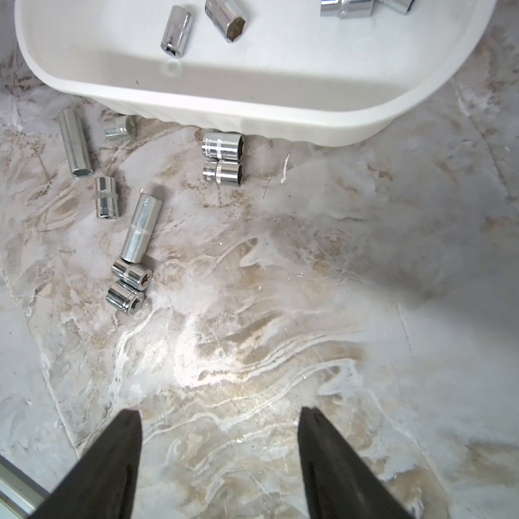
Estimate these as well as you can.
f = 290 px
Query: Need the left-right offset of the long socket at 142,228 wrt the fingertips.
Result: 5.9 centimetres to the left
Query: vertical offset, wrist-cam image, gripper line to the long socket at 142,228
Result: 1.0 centimetres up
Query: how much further does the gripper need to advance to be level with the long socket at 142,228
Result: 13.8 centimetres
